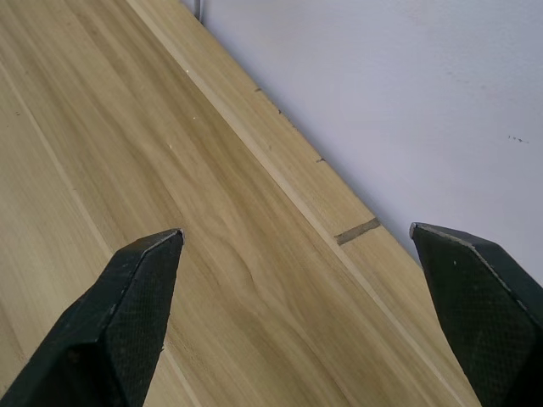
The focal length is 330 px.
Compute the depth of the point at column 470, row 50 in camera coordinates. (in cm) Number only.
17.0
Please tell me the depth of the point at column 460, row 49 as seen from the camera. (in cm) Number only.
17.4
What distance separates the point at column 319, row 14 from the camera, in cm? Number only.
23.3
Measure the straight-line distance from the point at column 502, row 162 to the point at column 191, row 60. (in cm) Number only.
26.6
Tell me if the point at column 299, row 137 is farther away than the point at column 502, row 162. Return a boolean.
true
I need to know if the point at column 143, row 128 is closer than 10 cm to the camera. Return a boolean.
false
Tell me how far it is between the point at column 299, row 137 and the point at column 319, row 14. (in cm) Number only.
9.6
